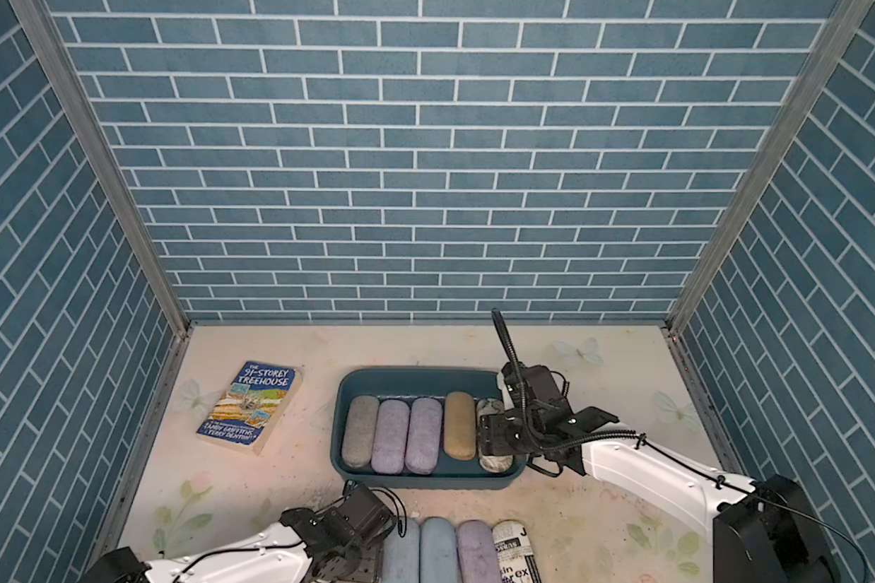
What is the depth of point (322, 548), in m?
0.61
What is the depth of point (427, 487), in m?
0.96
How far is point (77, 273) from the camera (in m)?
0.90
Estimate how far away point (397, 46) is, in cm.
80.9
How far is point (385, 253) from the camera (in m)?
1.12
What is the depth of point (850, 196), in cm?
78.7
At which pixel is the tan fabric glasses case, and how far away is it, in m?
(459, 406), 1.053 m
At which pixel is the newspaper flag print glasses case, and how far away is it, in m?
(521, 582), 0.826 m
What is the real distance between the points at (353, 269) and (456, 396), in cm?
36.3
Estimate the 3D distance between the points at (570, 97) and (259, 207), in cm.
60.7
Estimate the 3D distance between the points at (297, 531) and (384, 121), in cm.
68.9
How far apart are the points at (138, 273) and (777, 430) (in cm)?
129.1
